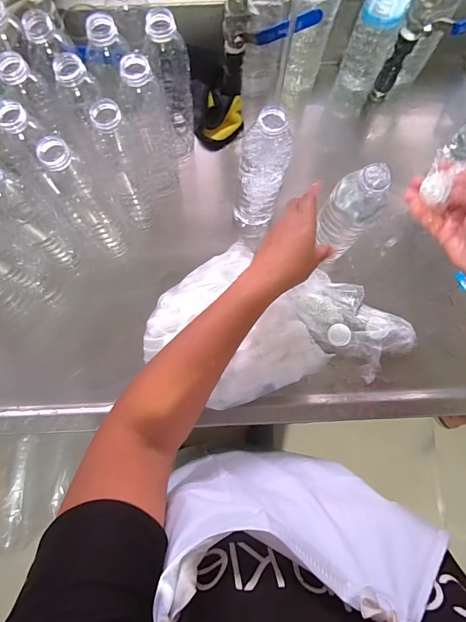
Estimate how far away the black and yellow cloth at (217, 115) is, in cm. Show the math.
Edge pixels: (214, 87), (214, 151)
Actual size ≈ 10.5 cm
Apparent size = 151 - 87 = 64 px
Focal length ≈ 360 px
Distance = focal length × actual size / apparent size = 360 × 10.5 / 64 = 59.1 cm
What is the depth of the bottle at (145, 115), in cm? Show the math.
Edge pixels: (129, 53), (174, 190)
Actual size ≈ 19.2 cm
Apparent size = √((174 - 129)² + (190 - 53)²) = 144 px
Distance = focal length × actual size / apparent size = 360 × 19.2 / 144 = 48.0 cm
